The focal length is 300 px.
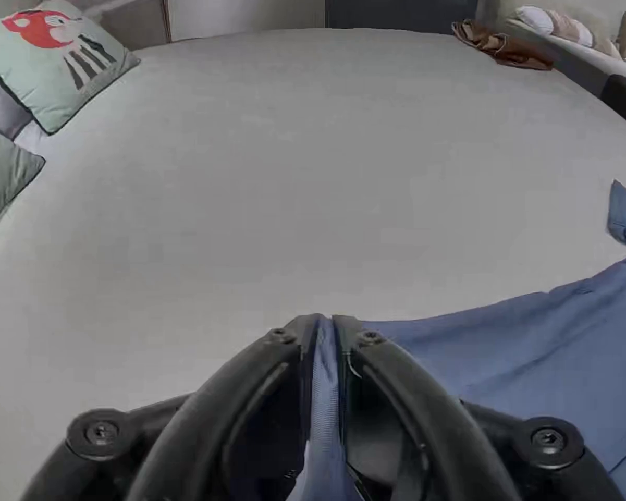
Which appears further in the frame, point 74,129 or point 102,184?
point 74,129

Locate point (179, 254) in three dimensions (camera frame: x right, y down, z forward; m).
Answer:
(-0.125, 0.008, 0.264)

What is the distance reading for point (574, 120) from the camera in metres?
0.428

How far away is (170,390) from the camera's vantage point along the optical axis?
0.628ft

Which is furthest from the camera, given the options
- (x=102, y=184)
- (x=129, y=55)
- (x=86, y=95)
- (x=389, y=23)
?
(x=389, y=23)

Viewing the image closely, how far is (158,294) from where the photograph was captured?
9.40 inches

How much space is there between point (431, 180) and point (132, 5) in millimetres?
2241

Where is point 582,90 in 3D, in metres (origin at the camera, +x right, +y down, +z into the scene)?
(0.855, -0.455, 0.567)

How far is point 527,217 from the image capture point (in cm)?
27.4

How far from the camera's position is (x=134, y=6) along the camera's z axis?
1284 millimetres

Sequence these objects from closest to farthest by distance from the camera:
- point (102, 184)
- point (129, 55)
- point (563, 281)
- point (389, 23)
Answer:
point (563, 281), point (102, 184), point (129, 55), point (389, 23)

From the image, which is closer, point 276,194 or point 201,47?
point 276,194

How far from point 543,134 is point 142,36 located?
2.329 metres

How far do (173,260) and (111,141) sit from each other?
31.0 centimetres

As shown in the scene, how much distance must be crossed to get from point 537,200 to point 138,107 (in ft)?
2.241

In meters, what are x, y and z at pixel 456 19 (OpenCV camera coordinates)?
(1.347, -2.110, 1.950)

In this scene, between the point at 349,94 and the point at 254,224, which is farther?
the point at 349,94

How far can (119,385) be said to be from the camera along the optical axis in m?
0.190

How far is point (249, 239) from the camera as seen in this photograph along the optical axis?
0.898 feet

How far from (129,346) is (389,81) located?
58.3 cm

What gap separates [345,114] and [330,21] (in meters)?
2.340

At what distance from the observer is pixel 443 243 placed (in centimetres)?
26.2

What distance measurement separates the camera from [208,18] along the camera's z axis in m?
1.835
